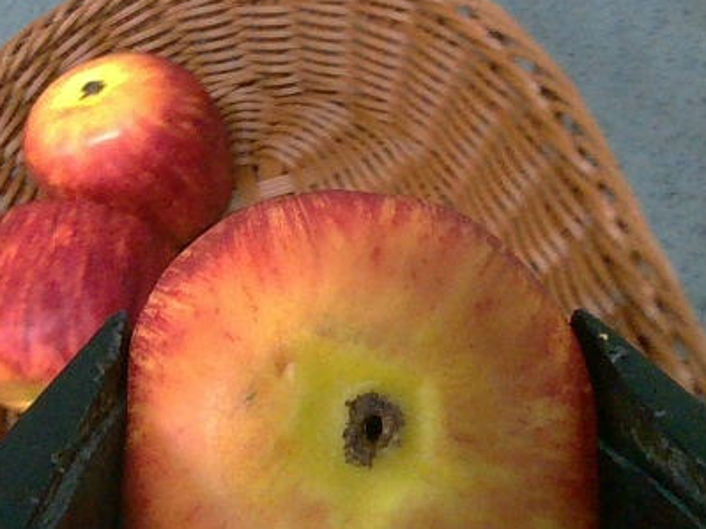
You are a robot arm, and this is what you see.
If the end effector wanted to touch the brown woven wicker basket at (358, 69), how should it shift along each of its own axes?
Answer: 26 millimeters to the right, 38 millimeters down, 195 millimeters forward
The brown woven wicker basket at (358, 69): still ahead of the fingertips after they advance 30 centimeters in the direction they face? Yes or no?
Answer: no
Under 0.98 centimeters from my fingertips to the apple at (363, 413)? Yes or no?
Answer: no
